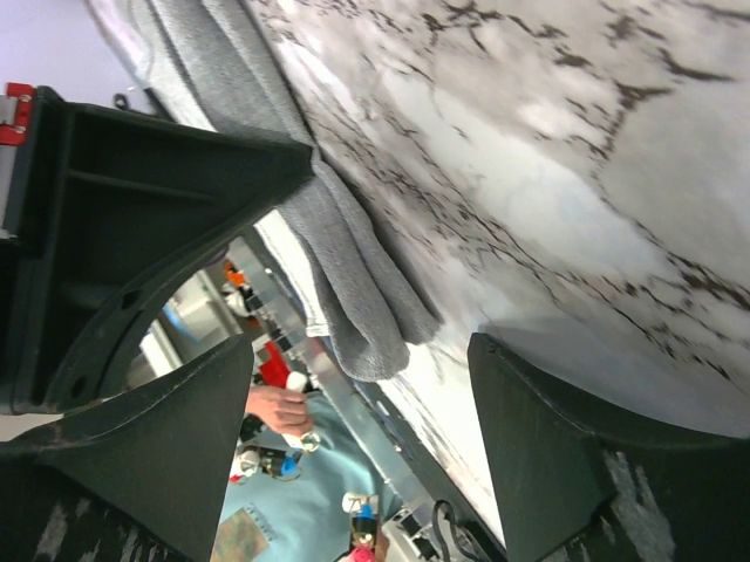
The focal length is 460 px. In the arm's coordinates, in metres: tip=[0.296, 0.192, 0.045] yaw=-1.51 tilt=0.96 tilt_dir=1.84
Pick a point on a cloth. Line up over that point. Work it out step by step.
Cloth: pixel (209, 64)
Where the gripper would land: (437, 292)
Offset right in the image ~ -0.117 m
Offset up in the image ~ 0.031 m
Image right, in the arm's axes = (cos(yaw), sin(yaw)) = (cos(-1.51), sin(-1.51)) = (0.061, -0.998)
Image up, in the arm's axes = (-sin(yaw), cos(yaw)) = (0.998, 0.061)
Move = offset right * image right + offset up * image up = -0.117 * (0.061, -0.998) + 0.031 * (0.998, 0.061) = (0.024, 0.119) m
New position = tip + move = (0.296, 0.192) + (0.024, 0.119) = (0.320, 0.311) m
Length of the move = sqrt(0.024**2 + 0.119**2) = 0.121 m
Lined up before the move (within 0.02 m)? 0.121 >= 0.02, so no
